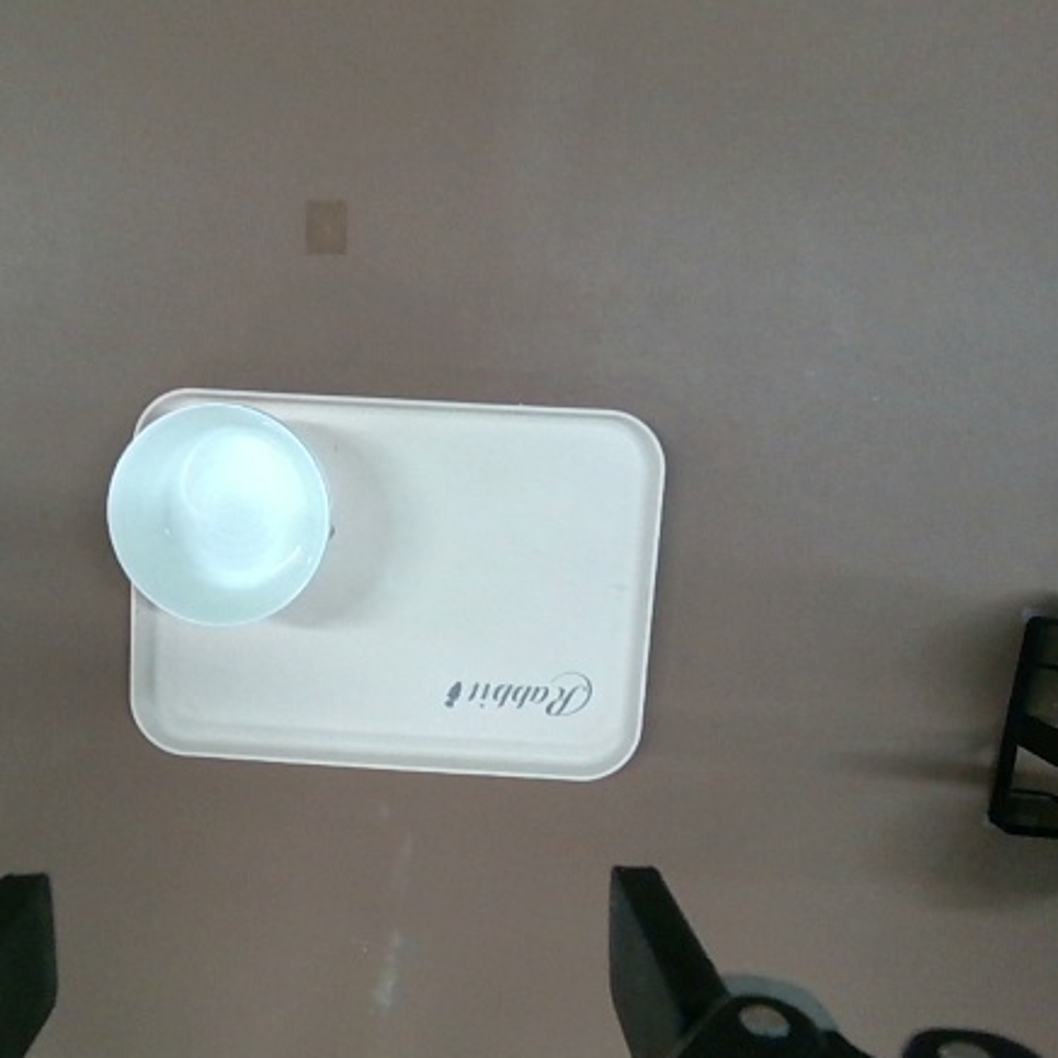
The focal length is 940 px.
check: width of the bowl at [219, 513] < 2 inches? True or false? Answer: false
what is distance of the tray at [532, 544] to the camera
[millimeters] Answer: Seen from the camera, the tray at [532, 544] lies at a depth of 553 millimeters.
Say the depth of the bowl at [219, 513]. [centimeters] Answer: The camera is separated from the bowl at [219, 513] by 54.3 centimeters.
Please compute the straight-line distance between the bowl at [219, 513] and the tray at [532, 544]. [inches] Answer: The 3D distance between the bowl at [219, 513] and the tray at [532, 544] comes to 7.2 inches.
